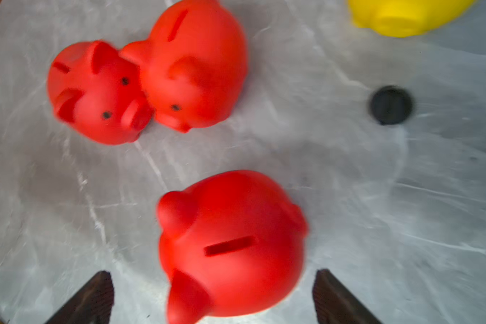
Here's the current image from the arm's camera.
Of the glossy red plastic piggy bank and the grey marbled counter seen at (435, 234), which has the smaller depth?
glossy red plastic piggy bank
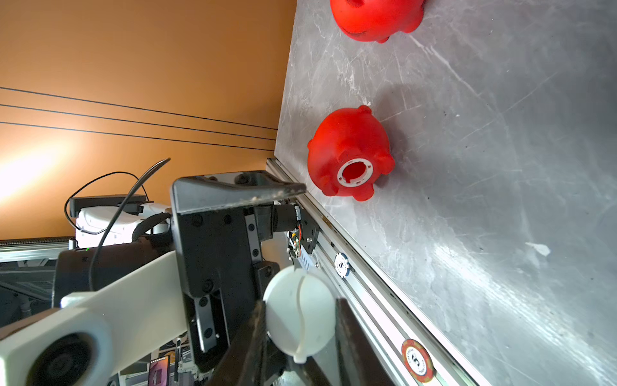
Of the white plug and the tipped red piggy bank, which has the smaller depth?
white plug
